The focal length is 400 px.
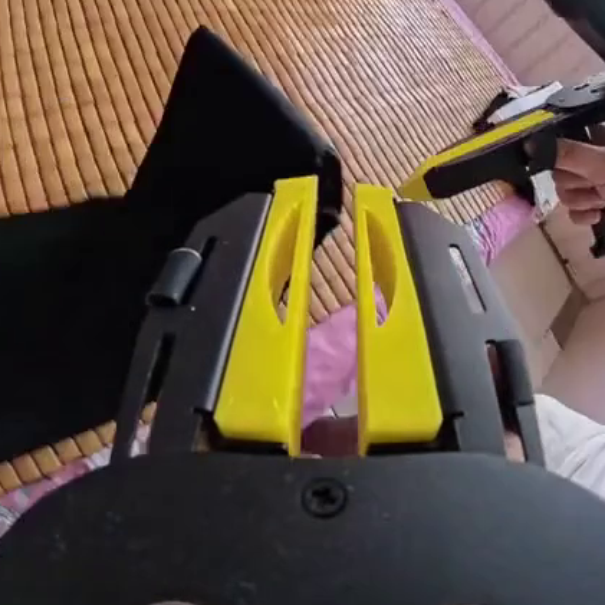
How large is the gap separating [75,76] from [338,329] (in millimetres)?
520

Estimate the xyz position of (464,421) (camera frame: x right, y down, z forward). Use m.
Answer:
(0.028, 0.022, 0.068)

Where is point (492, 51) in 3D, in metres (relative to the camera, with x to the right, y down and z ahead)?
(0.644, -0.812, 1.071)

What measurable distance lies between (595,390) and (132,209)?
5.166 feet

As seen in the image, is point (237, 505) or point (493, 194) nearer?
point (237, 505)

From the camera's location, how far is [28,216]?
1.332ft

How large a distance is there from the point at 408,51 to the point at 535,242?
1401 mm

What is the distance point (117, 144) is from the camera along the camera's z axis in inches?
18.93

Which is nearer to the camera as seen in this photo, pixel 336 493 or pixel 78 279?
pixel 336 493

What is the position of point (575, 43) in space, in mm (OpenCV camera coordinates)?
(1192, -1038, 1228)

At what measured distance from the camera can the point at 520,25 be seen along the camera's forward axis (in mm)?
1340

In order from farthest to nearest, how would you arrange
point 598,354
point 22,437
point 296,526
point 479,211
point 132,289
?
1. point 598,354
2. point 479,211
3. point 132,289
4. point 22,437
5. point 296,526

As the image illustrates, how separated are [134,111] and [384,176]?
0.430 m

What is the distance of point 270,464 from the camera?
6.0 cm

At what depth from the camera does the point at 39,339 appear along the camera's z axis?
1.265 ft

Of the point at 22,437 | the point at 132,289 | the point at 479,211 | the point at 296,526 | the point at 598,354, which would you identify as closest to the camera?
the point at 296,526

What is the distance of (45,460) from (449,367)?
44.2cm

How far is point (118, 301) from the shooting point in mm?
432

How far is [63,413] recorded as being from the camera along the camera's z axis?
38.4 cm

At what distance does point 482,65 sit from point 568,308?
139.6 centimetres

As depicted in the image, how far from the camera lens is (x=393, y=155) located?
70.6 centimetres

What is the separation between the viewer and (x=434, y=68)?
34.31 inches

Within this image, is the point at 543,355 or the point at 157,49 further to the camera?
the point at 543,355
